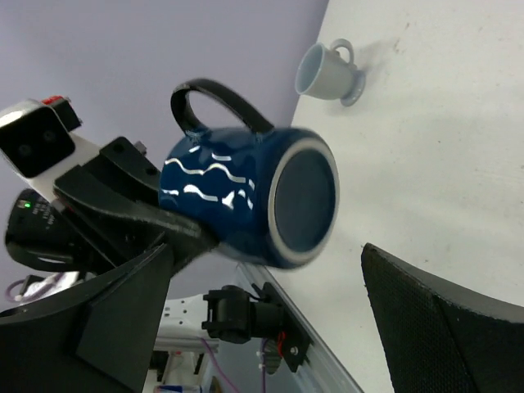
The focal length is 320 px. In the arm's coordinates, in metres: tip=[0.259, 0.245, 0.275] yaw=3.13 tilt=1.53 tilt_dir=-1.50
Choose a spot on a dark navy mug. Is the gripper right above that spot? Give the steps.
Dark navy mug: at (259, 182)
Spot straight below the gripper: (267, 240)
Error right in the picture ≈ 0.014 m (measured in the arm's xy plane; from this camera angle, the point appears left of the landing spot)
Error up in the picture ≈ 0.021 m
Picture right, in the arm's axes = (cos(yaw), sin(yaw)) = (cos(3.13), sin(3.13)) = (-1.000, 0.012)
Picture up, in the arm's axes = (-sin(yaw), cos(yaw)) = (-0.012, -1.000)
Move = error right × picture right + error up × picture up = 0.014 × (-1.000, 0.012) + 0.021 × (-0.012, -1.000) = (-0.014, -0.021) m
Goal = tip + move = (0.259, 0.245) + (-0.014, -0.021) = (0.245, 0.224) m
Distance to move = √((-0.014)² + (-0.021)²) = 0.025 m
Lined up (within 0.02 m)? 0.025 ≥ 0.02, so no
